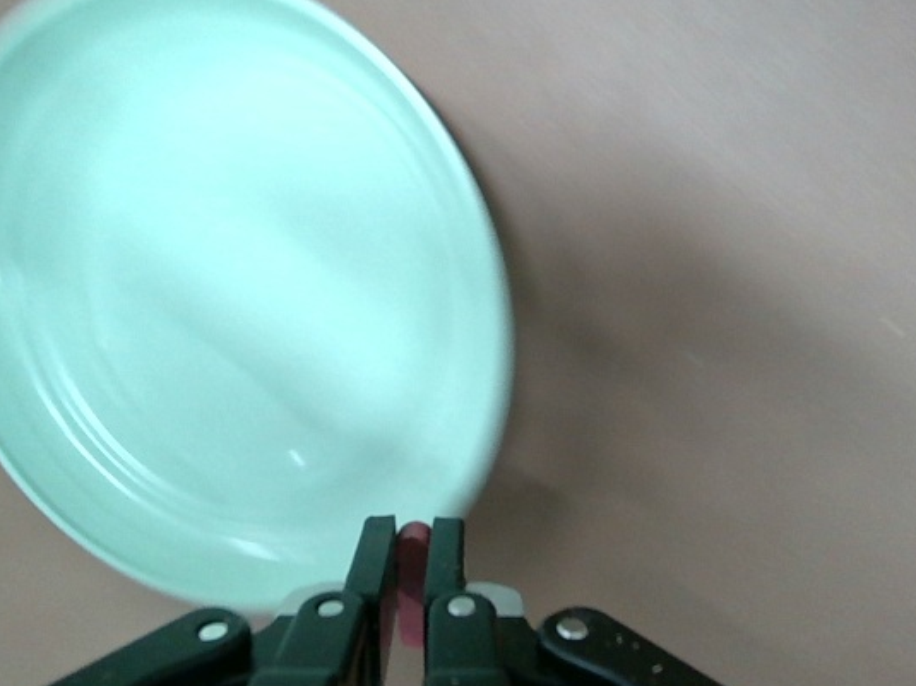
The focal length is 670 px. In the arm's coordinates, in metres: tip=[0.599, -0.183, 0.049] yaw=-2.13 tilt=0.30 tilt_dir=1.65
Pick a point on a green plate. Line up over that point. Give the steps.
Green plate: at (160, 228)
Going straight down, the gripper lands at: (444, 490)
Gap right in the image ≈ -0.100 m
Gap up in the image ≈ 0.072 m
Image right, in the arm's axes = (cos(yaw), sin(yaw)) = (cos(-2.13), sin(-2.13)) = (-0.531, -0.848)
Image up, in the arm's axes = (-sin(yaw), cos(yaw)) = (0.848, -0.531)
Move = gap right × image right + gap up × image up = -0.100 × (-0.531, -0.848) + 0.072 × (0.848, -0.531) = (0.114, 0.047) m
Goal = tip + move = (0.599, -0.183) + (0.114, 0.047) = (0.713, -0.136) m
Length of the move = √(0.114² + 0.047²) = 0.123 m
Lined up before the move (within 0.02 m)? 0.123 ≥ 0.02, so no
